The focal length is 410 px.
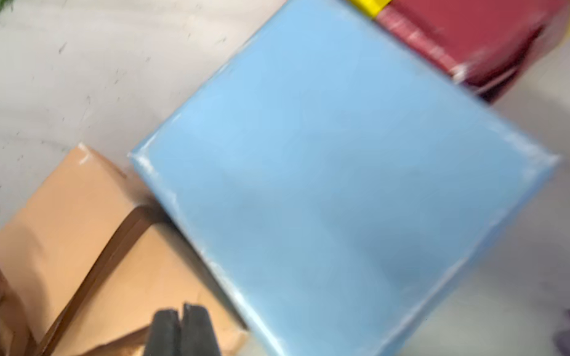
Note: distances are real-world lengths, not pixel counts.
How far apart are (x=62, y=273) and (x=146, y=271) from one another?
0.148ft

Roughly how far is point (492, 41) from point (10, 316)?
0.838ft

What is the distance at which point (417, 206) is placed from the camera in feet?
0.626

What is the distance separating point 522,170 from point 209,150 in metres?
0.125

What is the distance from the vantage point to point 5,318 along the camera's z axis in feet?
0.626

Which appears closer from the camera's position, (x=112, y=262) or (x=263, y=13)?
(x=112, y=262)

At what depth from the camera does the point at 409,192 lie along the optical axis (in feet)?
0.630

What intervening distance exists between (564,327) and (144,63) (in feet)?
0.905

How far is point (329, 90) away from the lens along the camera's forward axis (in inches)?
7.93

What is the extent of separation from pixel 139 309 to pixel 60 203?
2.68 inches

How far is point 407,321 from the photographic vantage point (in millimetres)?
183

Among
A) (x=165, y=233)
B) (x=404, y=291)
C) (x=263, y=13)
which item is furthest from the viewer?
(x=263, y=13)

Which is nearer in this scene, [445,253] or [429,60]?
[445,253]

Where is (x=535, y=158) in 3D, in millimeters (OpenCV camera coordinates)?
(93, -10, 193)

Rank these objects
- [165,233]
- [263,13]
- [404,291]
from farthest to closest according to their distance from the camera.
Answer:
[263,13] > [165,233] > [404,291]

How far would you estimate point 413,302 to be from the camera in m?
0.184

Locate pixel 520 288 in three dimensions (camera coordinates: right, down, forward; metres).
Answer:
(0.112, 0.048, 0.261)

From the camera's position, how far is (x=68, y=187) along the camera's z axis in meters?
0.211

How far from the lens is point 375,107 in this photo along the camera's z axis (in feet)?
0.653

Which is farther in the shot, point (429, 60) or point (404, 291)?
point (429, 60)

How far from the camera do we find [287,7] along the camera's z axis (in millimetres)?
213

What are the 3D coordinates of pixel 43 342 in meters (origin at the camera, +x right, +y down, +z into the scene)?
(-0.116, 0.075, 0.193)
